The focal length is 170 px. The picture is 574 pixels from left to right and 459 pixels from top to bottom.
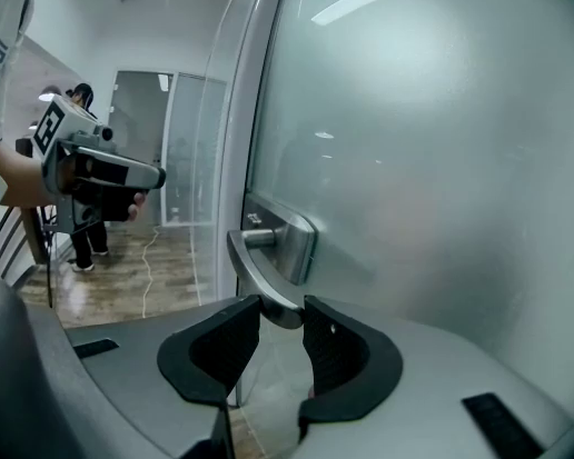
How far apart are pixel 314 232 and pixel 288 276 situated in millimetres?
58

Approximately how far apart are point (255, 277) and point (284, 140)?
17.5 centimetres

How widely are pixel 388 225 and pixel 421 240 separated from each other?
2.4 centimetres

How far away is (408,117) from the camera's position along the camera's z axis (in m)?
0.09

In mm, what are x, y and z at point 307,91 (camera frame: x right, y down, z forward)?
(27, -160, 159)

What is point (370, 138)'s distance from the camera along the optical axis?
111 millimetres

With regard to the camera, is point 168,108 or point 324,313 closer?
point 324,313

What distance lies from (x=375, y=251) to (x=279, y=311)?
80 mm

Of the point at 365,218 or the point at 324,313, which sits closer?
the point at 324,313

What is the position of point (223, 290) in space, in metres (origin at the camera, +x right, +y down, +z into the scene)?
(-0.121, 0.119, 0.303)

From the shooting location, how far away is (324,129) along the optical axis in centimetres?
14.8

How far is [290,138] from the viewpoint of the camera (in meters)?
0.19

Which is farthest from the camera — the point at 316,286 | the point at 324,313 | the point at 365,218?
the point at 316,286

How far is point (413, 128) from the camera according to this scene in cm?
8.4

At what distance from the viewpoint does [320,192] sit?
0.16m

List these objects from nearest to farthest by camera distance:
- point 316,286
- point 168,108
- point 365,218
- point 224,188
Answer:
point 365,218
point 316,286
point 224,188
point 168,108

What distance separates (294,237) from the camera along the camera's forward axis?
173 mm

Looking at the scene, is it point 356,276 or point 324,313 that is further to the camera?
point 356,276

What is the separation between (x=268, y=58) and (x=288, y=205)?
0.26 m

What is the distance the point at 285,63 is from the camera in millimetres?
185

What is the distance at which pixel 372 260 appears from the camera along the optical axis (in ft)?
0.39

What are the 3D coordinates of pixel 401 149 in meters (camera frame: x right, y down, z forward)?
(0.077, -0.052, 0.094)

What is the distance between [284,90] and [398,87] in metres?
0.17
